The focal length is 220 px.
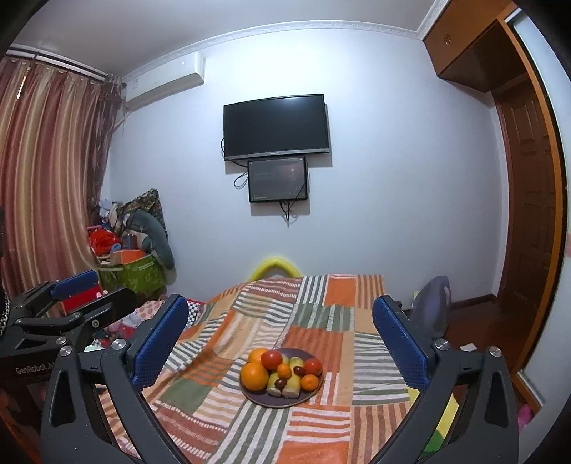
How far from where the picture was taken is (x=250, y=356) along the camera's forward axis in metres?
0.474

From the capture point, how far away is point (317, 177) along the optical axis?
1.451 meters

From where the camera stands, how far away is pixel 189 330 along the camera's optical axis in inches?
27.77

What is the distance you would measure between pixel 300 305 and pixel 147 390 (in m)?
0.555

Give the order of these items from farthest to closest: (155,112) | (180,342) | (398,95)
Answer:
(155,112), (398,95), (180,342)

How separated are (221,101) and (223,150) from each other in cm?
44.6

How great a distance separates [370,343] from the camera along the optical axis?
0.537 meters

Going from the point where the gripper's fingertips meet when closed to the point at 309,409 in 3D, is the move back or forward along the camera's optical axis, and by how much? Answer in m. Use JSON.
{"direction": "forward", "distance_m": 0.204}

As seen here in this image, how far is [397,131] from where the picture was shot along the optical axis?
1.299 meters

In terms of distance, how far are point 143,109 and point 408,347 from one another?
7.792ft

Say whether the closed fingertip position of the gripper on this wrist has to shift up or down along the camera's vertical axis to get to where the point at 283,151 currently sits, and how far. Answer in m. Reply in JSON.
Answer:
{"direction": "up", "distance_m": 0.597}

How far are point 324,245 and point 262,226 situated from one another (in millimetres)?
464

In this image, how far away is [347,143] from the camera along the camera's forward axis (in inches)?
54.22

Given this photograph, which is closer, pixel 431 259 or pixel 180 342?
pixel 180 342

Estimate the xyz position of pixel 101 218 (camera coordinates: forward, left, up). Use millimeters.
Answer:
(1565, 1653, 173)

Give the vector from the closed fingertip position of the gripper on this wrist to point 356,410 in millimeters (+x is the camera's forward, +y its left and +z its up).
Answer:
(189, -153, -309)

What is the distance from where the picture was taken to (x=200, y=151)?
1.544 m

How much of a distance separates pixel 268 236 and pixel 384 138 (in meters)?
1.102

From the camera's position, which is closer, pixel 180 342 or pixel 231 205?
pixel 180 342

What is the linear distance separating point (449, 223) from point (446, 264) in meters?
0.330

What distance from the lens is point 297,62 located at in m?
1.310

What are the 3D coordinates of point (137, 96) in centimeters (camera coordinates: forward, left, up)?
(141.2, 130.2, 129.7)

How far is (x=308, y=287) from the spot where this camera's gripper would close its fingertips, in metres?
0.735

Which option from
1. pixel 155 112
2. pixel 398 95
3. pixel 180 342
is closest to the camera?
pixel 180 342

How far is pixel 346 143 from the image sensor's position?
1379mm

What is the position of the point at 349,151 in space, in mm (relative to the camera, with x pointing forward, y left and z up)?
(1385, -488, 586)
